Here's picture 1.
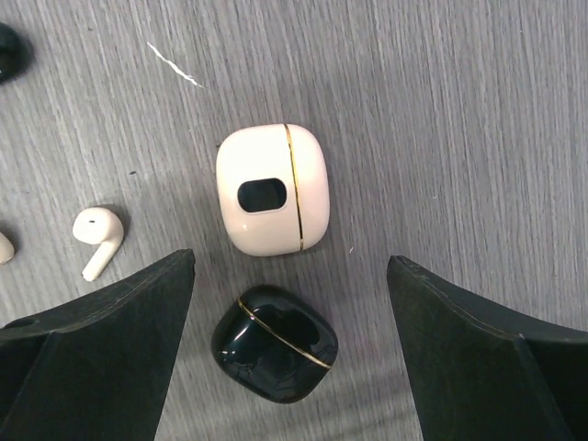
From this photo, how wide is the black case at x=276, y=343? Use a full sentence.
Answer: To fit around the black case at x=276, y=343, the fingers should spread 5.1 cm.
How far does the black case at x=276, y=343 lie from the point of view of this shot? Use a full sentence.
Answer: Along the camera's viewing axis, the black case at x=276, y=343 is 15.1 cm out.
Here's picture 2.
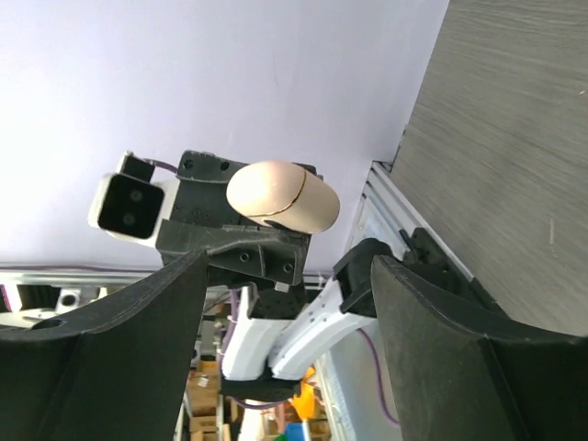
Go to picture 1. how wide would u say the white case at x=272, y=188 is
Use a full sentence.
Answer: In reality, the white case at x=272, y=188 is 4.3 cm wide.
